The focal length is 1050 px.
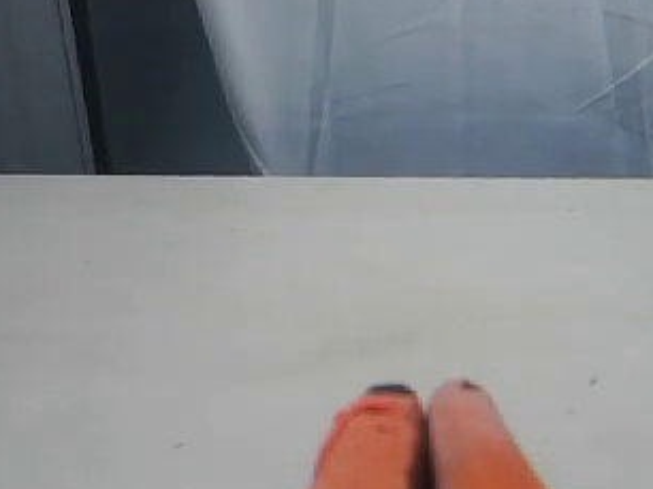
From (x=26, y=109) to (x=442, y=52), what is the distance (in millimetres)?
513

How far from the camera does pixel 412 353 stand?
0.516m

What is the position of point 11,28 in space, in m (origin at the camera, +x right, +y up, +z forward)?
(-0.306, 0.212, 1.051)

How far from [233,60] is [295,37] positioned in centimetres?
4.8

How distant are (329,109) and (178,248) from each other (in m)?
0.196

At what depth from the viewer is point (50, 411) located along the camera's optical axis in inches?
19.38

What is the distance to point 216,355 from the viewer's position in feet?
1.722

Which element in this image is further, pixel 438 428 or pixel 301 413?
pixel 301 413

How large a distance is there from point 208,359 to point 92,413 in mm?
60

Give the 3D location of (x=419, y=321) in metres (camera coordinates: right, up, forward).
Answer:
(0.048, -0.040, 0.543)

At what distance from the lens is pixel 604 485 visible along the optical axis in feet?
1.395

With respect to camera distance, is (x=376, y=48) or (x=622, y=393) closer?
(x=622, y=393)

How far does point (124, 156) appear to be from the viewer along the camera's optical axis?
112.2 cm

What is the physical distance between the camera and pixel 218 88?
0.787 metres

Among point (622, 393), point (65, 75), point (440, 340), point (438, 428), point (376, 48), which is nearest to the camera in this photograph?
point (438, 428)

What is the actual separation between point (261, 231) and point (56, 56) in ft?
1.668

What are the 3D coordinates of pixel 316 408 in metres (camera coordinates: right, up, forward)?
(-0.004, -0.074, 0.482)

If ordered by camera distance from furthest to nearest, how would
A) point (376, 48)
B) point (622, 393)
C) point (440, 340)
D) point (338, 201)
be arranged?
point (376, 48), point (338, 201), point (440, 340), point (622, 393)

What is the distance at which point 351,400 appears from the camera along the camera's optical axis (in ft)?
1.590

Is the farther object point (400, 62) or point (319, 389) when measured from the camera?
point (400, 62)

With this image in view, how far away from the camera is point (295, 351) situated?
0.523 metres

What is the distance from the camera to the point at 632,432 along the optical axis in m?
0.454

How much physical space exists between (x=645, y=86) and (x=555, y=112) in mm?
67
